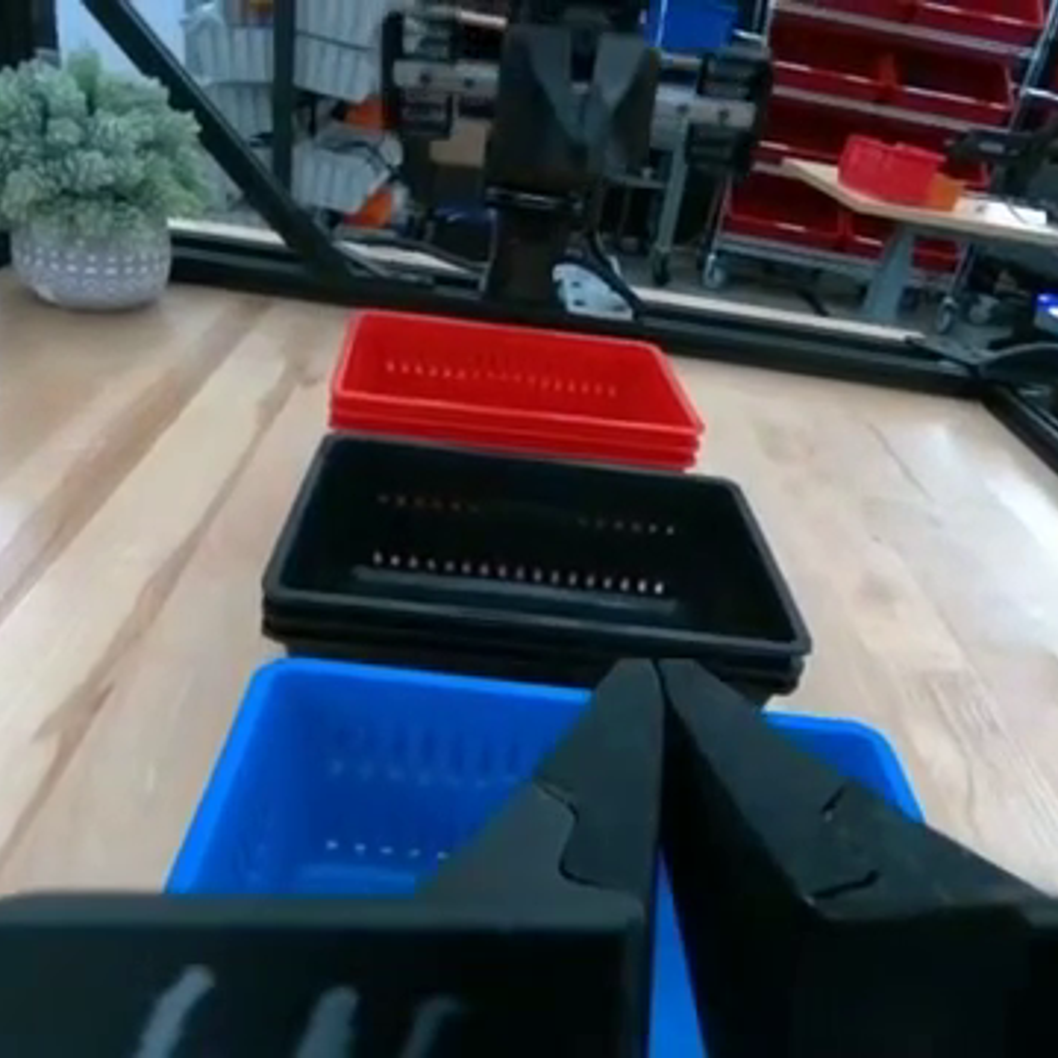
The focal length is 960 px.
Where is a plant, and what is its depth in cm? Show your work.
Location: (63, 142)
Edges: (46, 62), (80, 235)
Size in pixels = sqrt((80 - 46)^2 + (235 - 62)^2) = 176 px
True size ≈ 9.5 cm
Depth = focal length * true size / size in pixels = 960 * 9.5 / 176 = 51.8 cm
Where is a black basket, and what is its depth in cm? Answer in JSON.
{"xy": [565, 568], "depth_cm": 37.1}
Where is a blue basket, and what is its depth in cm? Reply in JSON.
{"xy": [374, 759], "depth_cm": 23.2}
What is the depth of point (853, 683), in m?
0.376
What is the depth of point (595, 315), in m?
0.698
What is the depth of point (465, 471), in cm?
35.3
